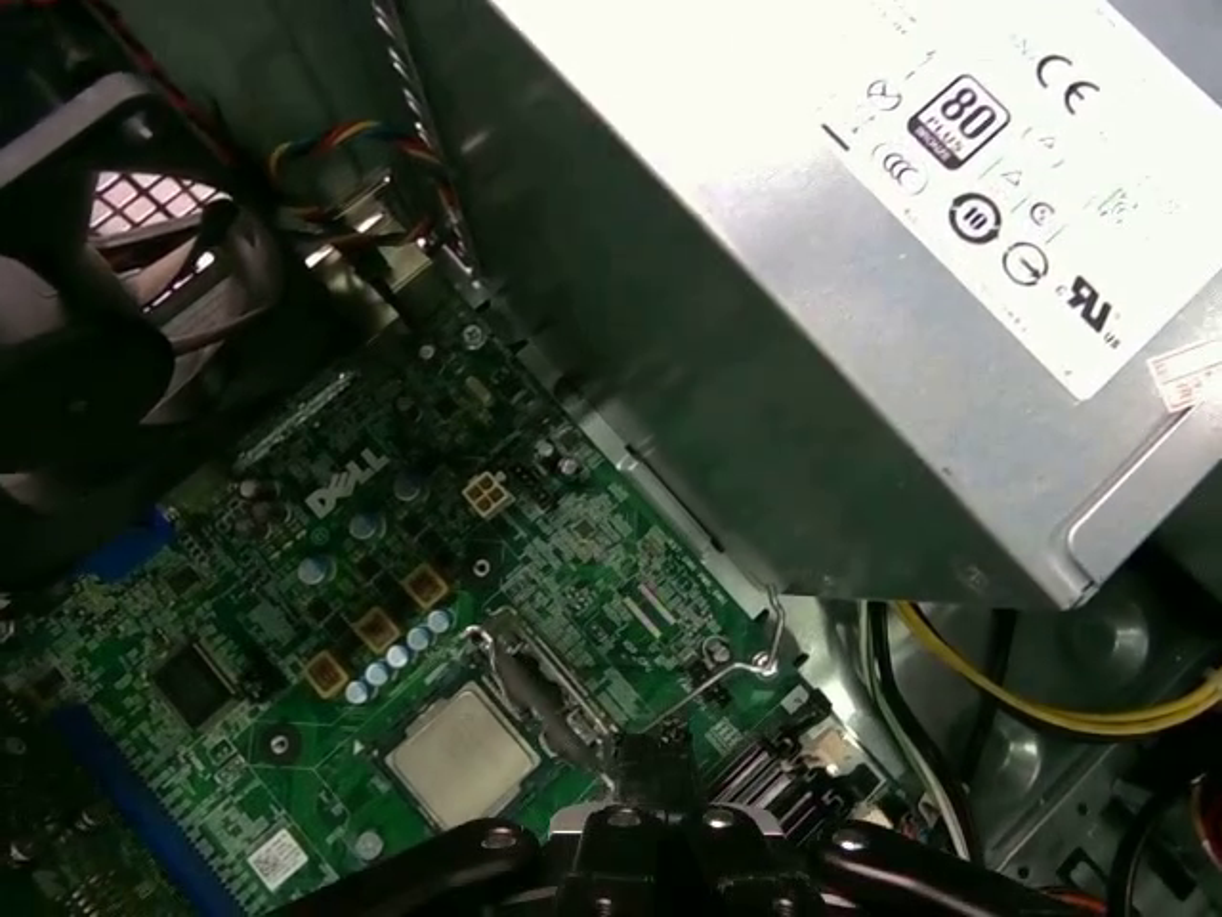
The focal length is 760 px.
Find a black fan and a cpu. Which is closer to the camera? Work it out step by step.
Black fan: pixel (96, 287), depth ≈ 12.4 cm
Cpu: pixel (461, 751), depth ≈ 21.0 cm
Depths: 12.4 < 21.0
Closer to the camera: black fan
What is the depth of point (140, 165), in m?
0.100
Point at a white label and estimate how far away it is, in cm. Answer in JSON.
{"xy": [1016, 201], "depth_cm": 9.3}
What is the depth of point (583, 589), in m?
0.225
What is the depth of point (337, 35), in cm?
14.5
